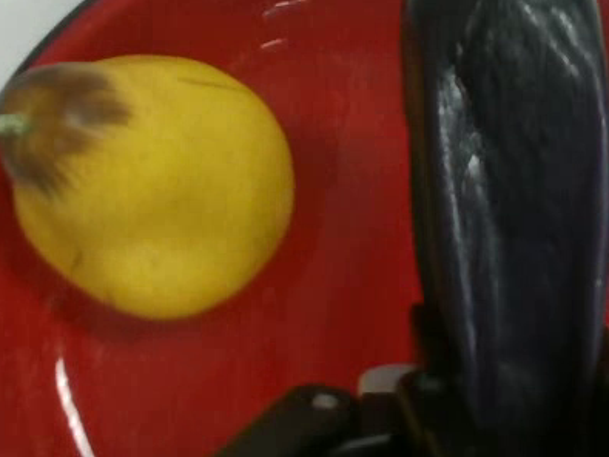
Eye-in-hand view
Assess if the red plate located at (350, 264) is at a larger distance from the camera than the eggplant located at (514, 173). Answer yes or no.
yes
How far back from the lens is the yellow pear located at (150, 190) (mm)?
229 mm
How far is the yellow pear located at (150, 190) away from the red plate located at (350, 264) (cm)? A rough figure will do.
8 cm
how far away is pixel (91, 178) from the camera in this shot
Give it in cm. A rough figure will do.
22 cm
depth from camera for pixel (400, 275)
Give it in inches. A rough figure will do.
11 in
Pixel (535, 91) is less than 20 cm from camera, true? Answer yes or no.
yes
